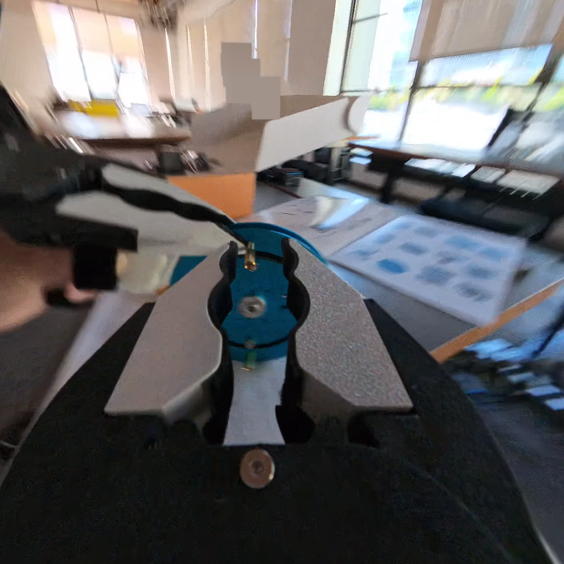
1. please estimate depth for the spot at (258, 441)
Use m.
Looks like 0.188 m.
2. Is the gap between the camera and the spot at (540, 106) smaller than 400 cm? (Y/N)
Y.
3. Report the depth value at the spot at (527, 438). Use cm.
It's 103.9 cm away.
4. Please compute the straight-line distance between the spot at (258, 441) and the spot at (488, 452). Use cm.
Estimated: 15.5 cm.
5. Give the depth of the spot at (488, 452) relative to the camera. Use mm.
Roughly 61 mm from the viewpoint.
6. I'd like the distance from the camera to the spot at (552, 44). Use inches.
The spot at (552, 44) sits about 96.0 in away.
